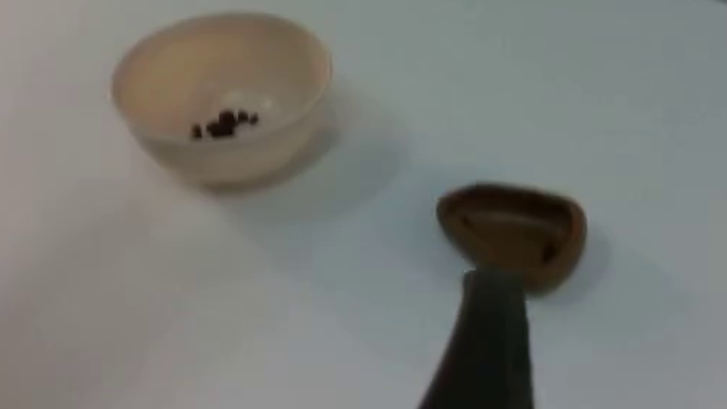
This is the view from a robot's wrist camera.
Prompt: Set the gripper width for the bowl at (221,92): how wide is it?
[A] 13.9 cm
[B] 24.1 cm
[C] 8.0 cm
Response: [A] 13.9 cm

Prompt: Compare the bowl at (221,92) with the cup at (513,232): which one is closer to the camera?
[A] the bowl
[B] the cup
Response: [B] the cup

